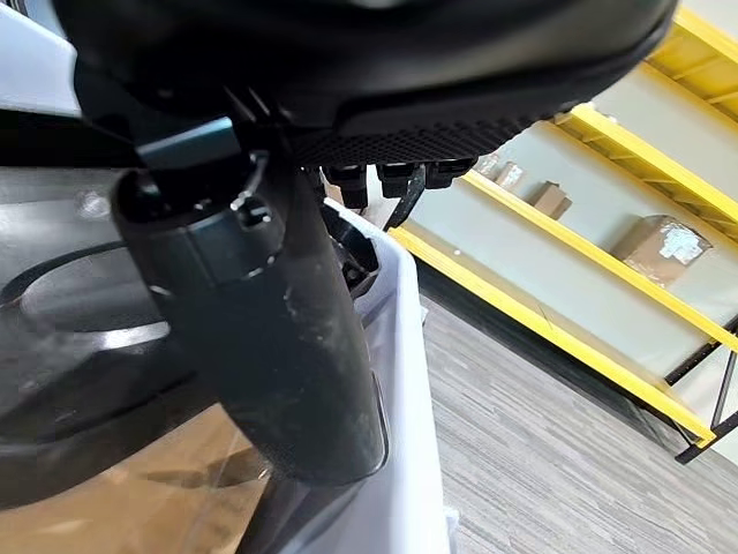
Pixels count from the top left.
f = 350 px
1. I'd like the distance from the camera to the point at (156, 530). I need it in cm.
Close to 9.8 cm.
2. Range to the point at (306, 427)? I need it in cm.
I'd estimate 7.4 cm.
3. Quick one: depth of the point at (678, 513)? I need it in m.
It's about 1.129 m away.
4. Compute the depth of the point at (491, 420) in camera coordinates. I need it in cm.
Roughly 104.4 cm from the viewpoint.
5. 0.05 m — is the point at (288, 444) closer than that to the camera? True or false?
False
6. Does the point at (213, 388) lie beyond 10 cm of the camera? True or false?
False
